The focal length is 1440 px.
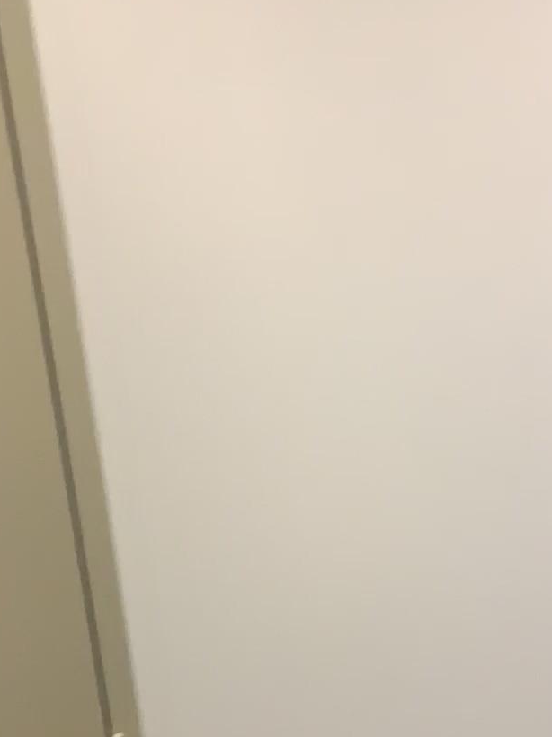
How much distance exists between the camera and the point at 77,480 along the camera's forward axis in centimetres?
120

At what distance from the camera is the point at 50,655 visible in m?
1.19

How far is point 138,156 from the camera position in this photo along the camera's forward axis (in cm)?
179

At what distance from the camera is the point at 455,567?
2.16 metres

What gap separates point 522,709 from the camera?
2.26m

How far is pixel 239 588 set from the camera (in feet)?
6.31

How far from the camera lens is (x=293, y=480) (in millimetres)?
1971

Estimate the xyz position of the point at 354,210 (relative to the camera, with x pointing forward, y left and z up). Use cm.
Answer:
(201, -11, 22)

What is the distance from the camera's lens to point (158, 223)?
5.96ft

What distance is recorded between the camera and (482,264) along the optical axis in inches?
85.1

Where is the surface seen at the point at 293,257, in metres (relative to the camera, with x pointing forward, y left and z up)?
(1.95, -0.02, 0.15)
